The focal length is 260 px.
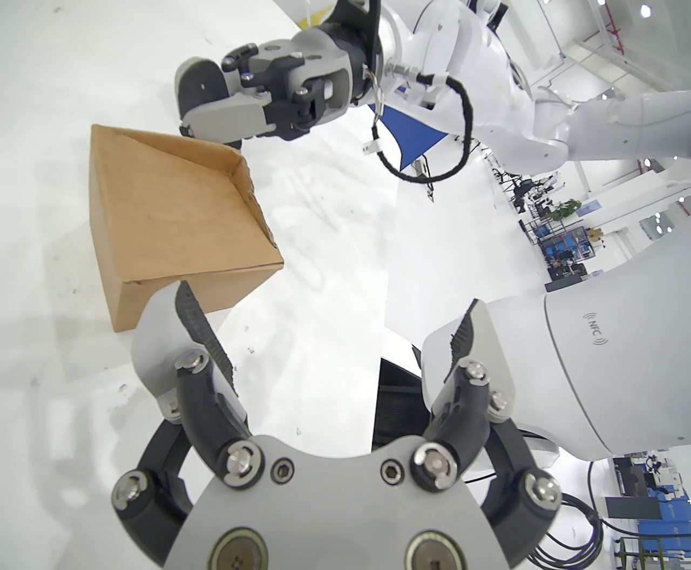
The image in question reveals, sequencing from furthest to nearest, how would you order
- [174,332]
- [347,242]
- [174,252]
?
[347,242] → [174,252] → [174,332]

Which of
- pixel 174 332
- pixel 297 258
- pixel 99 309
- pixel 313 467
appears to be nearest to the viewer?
pixel 313 467

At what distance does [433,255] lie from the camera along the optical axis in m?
2.47

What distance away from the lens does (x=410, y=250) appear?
87.09 inches

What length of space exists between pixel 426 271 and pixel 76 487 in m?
2.34

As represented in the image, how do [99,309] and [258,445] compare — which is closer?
[258,445]

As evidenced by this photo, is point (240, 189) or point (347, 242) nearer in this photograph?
point (240, 189)

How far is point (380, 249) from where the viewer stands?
15.57 inches

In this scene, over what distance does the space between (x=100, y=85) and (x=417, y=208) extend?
275.1 centimetres

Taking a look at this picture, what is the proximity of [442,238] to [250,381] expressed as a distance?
9.682ft

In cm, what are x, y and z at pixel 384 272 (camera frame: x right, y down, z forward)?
(7.0, -2.9, 38.1)

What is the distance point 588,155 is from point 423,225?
2.36 metres

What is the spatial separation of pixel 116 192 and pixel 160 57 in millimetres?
254

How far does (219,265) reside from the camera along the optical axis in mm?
125

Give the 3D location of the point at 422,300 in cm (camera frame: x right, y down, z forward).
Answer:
(67.9, 7.3, 203.6)

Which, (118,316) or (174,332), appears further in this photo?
(118,316)

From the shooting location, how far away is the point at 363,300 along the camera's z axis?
324mm

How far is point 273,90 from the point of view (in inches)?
6.01

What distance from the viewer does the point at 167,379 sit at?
78 millimetres

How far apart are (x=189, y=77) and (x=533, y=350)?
0.41m

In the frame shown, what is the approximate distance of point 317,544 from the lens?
0.05m

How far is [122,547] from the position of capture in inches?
4.60

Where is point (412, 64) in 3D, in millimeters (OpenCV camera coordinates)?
(67, -200, 217)
